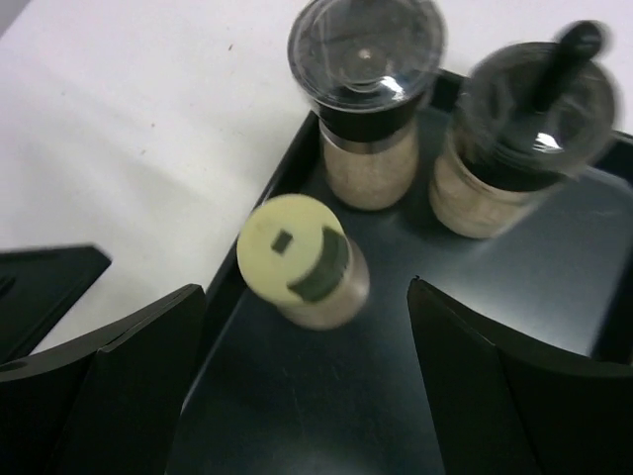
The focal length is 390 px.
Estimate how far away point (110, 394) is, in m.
0.083
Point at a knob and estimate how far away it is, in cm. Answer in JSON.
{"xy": [568, 61], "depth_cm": 12.9}
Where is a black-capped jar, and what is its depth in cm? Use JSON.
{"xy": [366, 99], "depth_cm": 14.7}
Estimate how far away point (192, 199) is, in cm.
29.4
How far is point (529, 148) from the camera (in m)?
0.155
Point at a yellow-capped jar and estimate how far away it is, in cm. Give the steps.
Location: (297, 259)
Endpoints: (272, 304), (339, 219)
Size in the image = √((339 - 272)² + (304 - 219)²) = 108 px
Physical size ≈ 4.4 cm
Distance from the camera = focal length × physical size / size in the image = 390 × 4.4 / 108 = 15.9 cm
